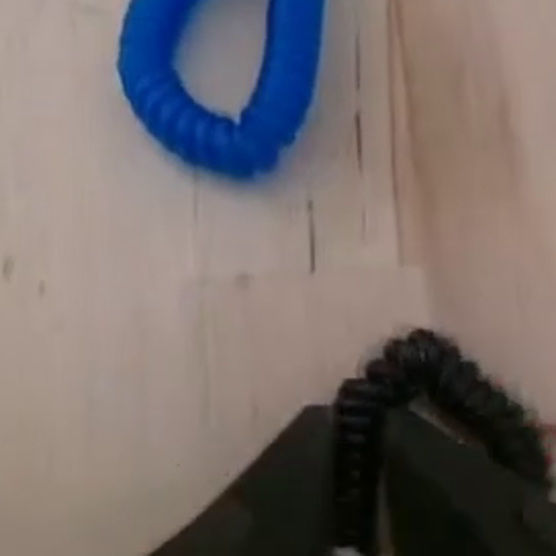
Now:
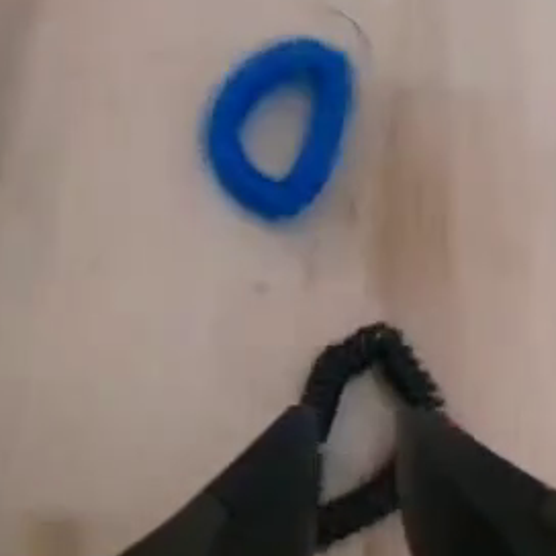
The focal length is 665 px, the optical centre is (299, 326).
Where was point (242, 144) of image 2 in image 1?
[180, 77]
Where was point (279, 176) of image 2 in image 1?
[238, 112]
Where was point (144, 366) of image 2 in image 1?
[97, 427]
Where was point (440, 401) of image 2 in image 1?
[539, 406]
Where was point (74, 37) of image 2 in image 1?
out of view
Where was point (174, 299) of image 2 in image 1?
[124, 322]
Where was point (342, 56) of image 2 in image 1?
out of view
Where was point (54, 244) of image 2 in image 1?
out of view
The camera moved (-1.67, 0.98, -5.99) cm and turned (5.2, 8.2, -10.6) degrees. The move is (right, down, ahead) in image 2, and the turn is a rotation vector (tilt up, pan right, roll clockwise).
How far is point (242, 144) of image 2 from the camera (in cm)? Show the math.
In image 1: (180, 77)
Lens distortion: small
With the camera's turn undone = (180, 77) rotated by (-5.2, -8.2, 10.6) degrees = (128, 111)
Disparity in x = 128 - 242 = -114 px
Pixels from centre = 128 - 299 = -171 px
Depth = (focal length * move right - pixels from centre * move ahead) / disparity = (665 * (-1.67) - (-171) * (-5.99)) / (-114) = (-1110.55 - 1024.29) / (-114) = -2134.84 / (-114) = 18.7 cm
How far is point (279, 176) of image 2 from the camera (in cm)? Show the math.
In image 1: (238, 112)
Lens distortion: small
With the camera's turn undone = (238, 112) rotated by (-5.2, -8.2, 10.6) degrees = (179, 157)
Disparity in x = 179 - 279 = -100 px
Pixels from centre = 179 - 299 = -120 px
Depth = (focal length * move right - pixels from centre * move ahead) / disparity = (665 * (-1.67) - (-120) * (-5.99)) / (-100) = (-1110.55 - 718.8) / (-100) = -1829.35 / (-100) = 18.3 cm
